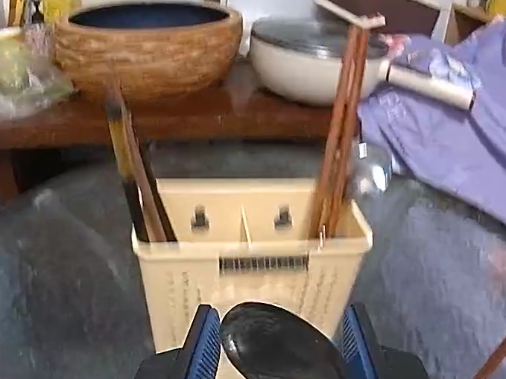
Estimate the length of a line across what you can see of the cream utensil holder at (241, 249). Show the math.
Actual span ≈ 13.7 cm
Edges: (140, 267), (370, 248)
Span in the image = sqrt((370 - 140)^2 + (267 - 248)^2) = 231 px
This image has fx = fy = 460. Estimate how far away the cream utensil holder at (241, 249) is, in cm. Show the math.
Distance = focal length * actual span / span in the image = 460 * 13.7 / 231 = 27.3 cm
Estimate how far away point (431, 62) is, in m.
0.881
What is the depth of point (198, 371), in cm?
9.8
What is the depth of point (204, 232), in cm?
32.7
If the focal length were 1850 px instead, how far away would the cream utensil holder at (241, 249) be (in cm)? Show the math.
Distance = focal length * actual span / span in the image = 1850 * 13.7 / 231 = 109.7 cm
